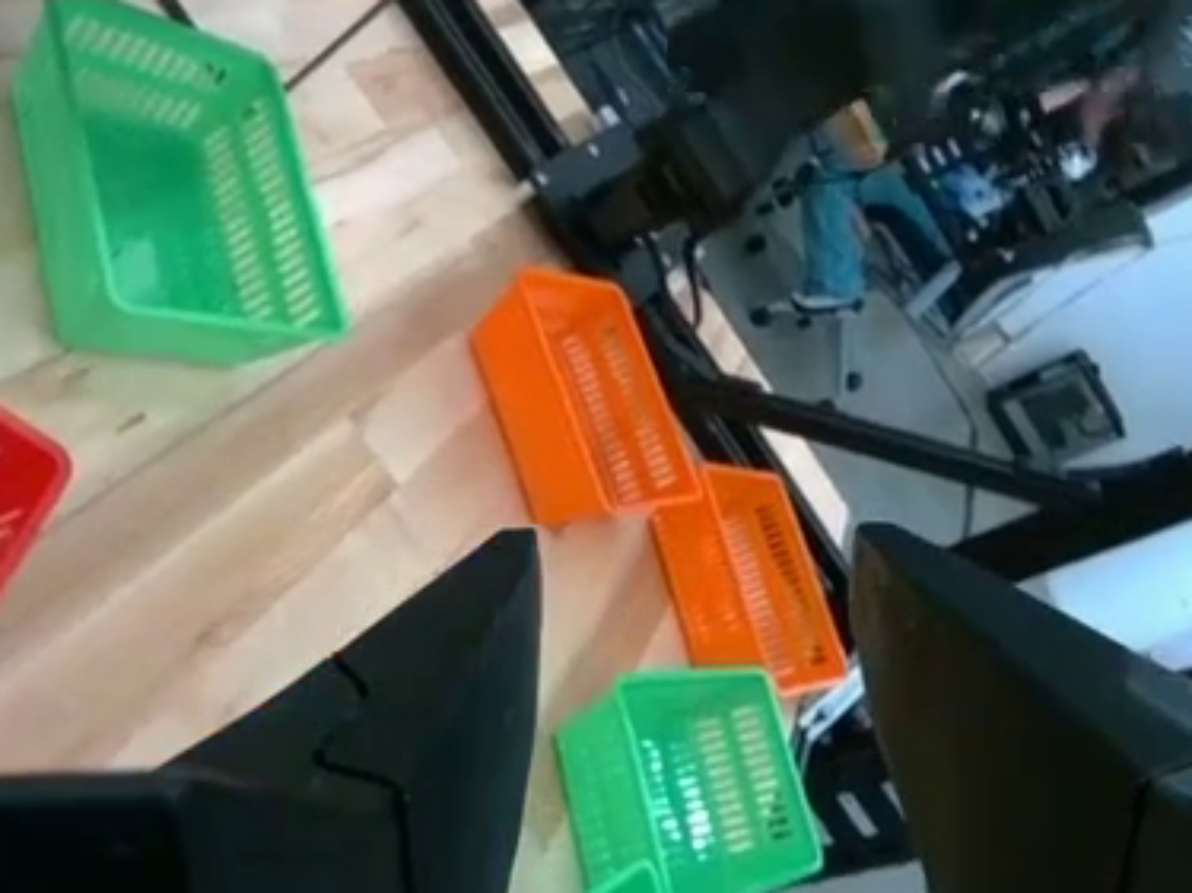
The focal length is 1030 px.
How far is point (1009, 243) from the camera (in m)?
2.52
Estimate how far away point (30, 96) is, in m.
0.41
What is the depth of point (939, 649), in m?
0.08
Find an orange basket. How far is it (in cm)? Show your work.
Location: (729, 538)
Opposite edges: (703, 471), (782, 693)
Size in pixels = √((782 − 703)² + (693 − 471)²) = 236 px
Actual size ≈ 15.0 cm
Depth = focal length × actual size ÷ size in pixels = 1030 × 15.0 ÷ 236 = 65.5 cm
